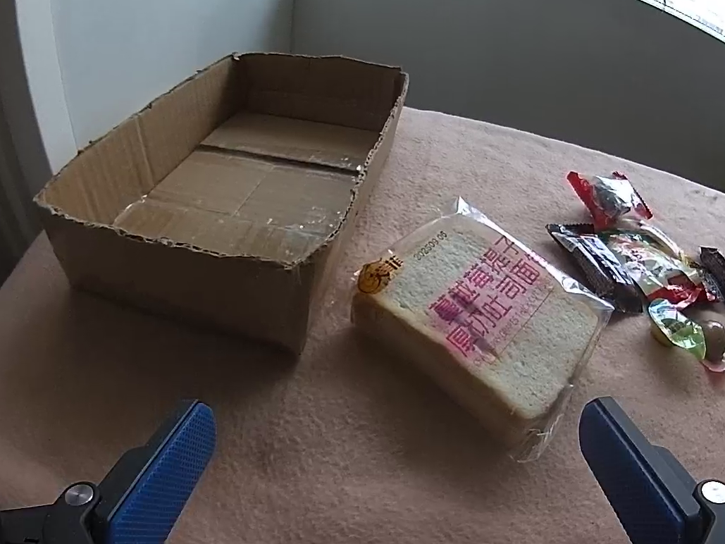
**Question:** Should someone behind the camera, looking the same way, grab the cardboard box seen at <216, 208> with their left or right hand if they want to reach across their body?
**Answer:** right

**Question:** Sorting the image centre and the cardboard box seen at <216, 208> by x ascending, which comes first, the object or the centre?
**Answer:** the object

